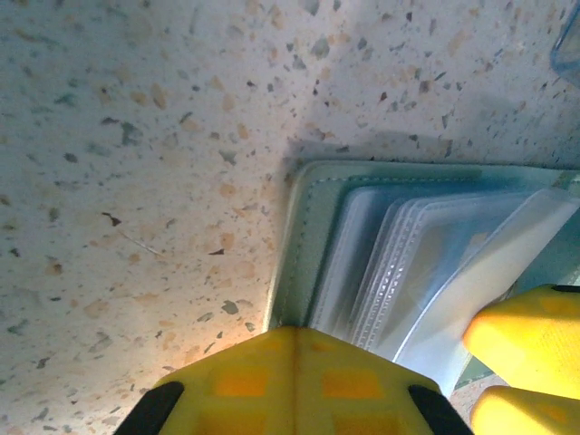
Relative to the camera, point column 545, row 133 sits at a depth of 0.11 m.
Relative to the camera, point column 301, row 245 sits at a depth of 0.08 m.
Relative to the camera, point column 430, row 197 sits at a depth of 0.09 m.
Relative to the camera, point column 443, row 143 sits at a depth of 0.09 m.
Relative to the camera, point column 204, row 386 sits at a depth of 0.06 m.
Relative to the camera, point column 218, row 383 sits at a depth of 0.07 m.
